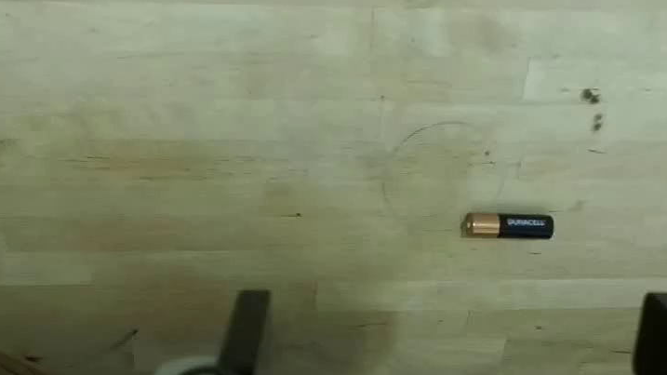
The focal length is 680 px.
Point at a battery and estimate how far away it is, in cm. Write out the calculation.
Pixel: (486, 225)
Edge pixels: (462, 224), (553, 226)
Size in the image = √((553 − 462)² + (226 − 224)²) = 91 px
True size ≈ 5.2 cm
Depth = focal length × true size ÷ size in the image = 680 × 5.2 ÷ 91 = 38.9 cm
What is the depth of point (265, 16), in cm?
32.8
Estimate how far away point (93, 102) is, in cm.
34.6
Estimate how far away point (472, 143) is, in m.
0.37
